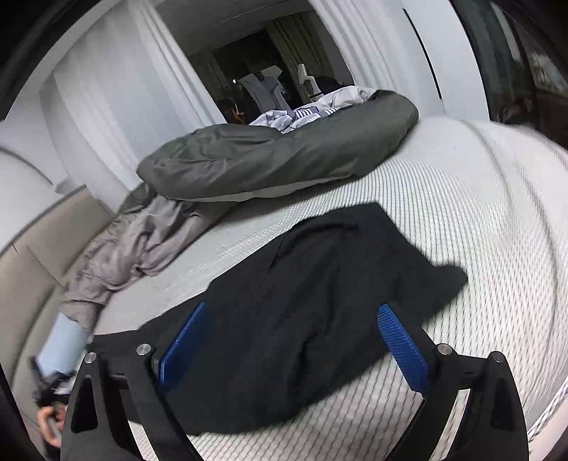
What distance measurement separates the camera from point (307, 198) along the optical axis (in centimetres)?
53.6

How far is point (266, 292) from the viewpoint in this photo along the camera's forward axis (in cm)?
29.1

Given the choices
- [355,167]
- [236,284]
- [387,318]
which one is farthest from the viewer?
[355,167]

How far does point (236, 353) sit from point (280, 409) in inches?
3.39

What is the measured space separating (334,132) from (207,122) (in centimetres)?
140.6

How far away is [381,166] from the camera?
0.49 m

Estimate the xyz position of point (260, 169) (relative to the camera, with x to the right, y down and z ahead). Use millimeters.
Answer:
(-70, -174, 491)

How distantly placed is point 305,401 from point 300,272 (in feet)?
0.56

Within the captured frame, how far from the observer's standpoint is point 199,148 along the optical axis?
2.314 ft

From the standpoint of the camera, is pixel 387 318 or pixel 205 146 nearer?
pixel 387 318

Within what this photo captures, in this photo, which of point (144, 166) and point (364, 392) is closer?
point (364, 392)

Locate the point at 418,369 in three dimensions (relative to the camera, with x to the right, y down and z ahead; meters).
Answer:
(0.049, 0.049, 0.063)

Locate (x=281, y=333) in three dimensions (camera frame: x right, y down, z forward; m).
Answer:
(-0.010, 0.098, 0.222)

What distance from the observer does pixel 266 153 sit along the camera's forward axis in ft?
1.60

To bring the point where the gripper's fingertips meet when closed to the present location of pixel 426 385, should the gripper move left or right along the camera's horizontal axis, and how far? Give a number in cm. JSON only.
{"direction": "right", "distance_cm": 4.8}

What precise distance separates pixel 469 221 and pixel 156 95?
189.7cm

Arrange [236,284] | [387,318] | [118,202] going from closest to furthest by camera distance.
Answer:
[387,318] < [236,284] < [118,202]

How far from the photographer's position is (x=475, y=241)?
0.665 feet

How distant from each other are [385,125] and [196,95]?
151.6cm

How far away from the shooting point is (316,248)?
0.31 meters

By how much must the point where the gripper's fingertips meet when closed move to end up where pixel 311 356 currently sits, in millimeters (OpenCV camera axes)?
(19, 74, 61)

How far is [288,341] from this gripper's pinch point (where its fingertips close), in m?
0.10

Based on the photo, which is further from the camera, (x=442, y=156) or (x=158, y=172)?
(x=158, y=172)

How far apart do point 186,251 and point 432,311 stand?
0.70 metres

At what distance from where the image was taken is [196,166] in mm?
576

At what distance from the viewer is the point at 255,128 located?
2.457ft

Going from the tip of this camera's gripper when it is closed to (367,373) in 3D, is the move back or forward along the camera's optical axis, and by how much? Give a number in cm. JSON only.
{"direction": "forward", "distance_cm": 3.1}
